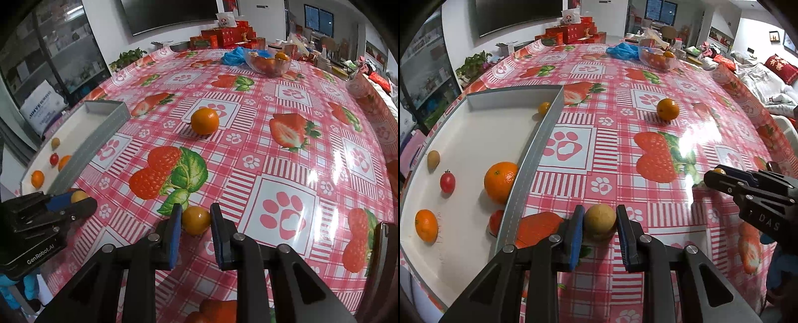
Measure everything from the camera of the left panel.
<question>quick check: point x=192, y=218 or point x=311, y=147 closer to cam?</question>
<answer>Point x=192, y=218 is closer to the camera.</answer>
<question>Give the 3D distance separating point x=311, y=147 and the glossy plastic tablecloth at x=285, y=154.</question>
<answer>Best guess: 4.6 cm.</answer>
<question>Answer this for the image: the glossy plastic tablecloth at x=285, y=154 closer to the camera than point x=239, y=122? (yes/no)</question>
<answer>Yes.</answer>
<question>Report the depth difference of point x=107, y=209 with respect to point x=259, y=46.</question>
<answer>About -174.3 cm.</answer>
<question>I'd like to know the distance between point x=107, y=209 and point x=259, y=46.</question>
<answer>Around 315.3 cm.</answer>
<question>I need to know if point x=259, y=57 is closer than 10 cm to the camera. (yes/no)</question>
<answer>No.</answer>
